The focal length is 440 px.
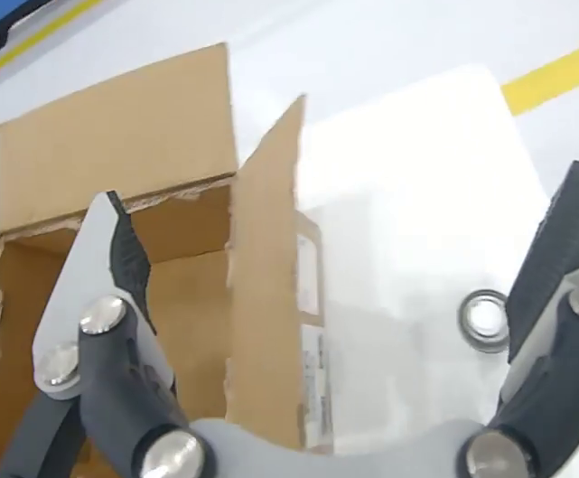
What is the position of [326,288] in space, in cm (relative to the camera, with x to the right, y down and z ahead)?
(3.7, 5.3, 47.6)

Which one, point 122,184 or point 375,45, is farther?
point 375,45

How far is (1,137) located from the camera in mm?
496

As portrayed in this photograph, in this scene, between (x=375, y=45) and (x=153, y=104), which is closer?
(x=153, y=104)

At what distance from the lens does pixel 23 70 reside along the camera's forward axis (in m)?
2.139

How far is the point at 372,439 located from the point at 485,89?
361 millimetres

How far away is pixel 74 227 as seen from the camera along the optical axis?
0.451m

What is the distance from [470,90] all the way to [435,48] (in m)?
0.770

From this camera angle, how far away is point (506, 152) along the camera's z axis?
41.2 centimetres

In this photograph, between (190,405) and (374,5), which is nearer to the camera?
(190,405)

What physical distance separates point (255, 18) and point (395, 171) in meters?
1.285

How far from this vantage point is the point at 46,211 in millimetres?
457

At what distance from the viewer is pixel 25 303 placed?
51.6cm

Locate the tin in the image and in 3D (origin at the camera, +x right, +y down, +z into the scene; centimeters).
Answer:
(482, 316), at (16.1, 6.9, 37.2)

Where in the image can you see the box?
(154, 251)

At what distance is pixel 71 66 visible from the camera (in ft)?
6.383

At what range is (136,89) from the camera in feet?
1.350

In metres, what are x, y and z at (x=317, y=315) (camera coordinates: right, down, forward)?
(0.027, 0.078, 0.472)

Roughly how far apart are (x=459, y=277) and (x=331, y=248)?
139 millimetres
